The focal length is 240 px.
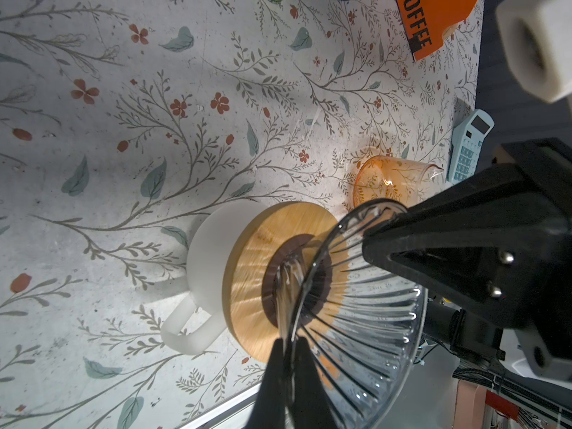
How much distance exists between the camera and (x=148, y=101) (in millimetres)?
183

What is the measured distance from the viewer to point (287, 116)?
259 millimetres

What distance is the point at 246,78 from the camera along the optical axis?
0.745ft

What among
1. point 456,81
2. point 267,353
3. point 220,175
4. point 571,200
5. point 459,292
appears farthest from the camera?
point 456,81

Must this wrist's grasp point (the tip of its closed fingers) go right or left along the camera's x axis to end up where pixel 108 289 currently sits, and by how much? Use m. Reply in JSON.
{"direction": "left", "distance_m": 0.131}

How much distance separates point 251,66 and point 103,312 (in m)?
0.228

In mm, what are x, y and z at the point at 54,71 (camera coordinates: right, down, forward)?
(-144, -83, 152)

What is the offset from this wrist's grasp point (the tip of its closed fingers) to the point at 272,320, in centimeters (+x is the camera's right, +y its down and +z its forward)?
(-0.9, 1.0, 5.5)

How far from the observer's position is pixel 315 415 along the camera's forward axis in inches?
2.38

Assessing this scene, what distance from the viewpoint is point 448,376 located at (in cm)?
65.4

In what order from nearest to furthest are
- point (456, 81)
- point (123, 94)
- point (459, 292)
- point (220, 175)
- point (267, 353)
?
point (459, 292)
point (267, 353)
point (123, 94)
point (220, 175)
point (456, 81)

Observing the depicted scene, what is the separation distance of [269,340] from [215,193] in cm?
12.7

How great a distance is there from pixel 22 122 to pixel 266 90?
0.180 meters

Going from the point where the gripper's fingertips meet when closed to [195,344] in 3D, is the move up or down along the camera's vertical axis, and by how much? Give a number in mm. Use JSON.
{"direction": "down", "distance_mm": 58}

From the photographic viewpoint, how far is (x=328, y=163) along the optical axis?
303mm

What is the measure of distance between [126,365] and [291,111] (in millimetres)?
262

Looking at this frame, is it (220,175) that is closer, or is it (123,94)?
(123,94)

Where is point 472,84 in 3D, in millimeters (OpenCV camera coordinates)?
(440, -286, 563)

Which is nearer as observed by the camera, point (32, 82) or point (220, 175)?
point (32, 82)

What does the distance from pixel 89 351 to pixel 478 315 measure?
0.252 metres

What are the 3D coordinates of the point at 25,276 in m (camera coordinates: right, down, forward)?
(-0.163, 0.036, 0.153)

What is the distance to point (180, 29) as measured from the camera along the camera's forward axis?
190mm

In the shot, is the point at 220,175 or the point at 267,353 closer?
the point at 267,353

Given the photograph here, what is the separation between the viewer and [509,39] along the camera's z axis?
85 millimetres

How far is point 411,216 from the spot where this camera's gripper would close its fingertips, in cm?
9.0

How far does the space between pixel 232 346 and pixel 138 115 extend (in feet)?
0.697

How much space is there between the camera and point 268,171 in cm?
25.2
